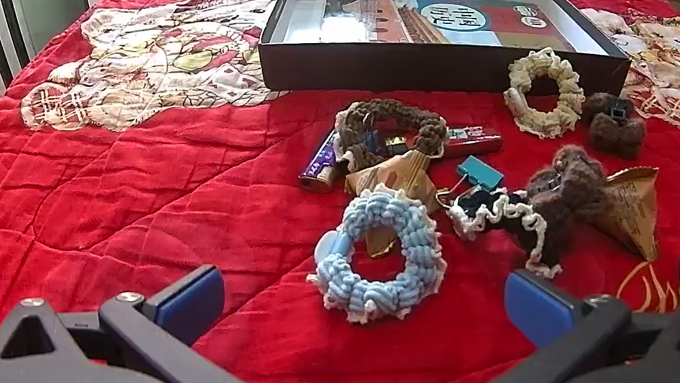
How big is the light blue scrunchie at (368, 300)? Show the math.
True size ≈ 6.2 cm
Edges: (343, 309), (424, 208)
Size in the image = √((424 − 343)² + (309 − 208)²) = 129 px
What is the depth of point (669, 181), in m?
0.279
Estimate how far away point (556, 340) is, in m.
0.076
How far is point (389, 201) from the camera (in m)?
0.217
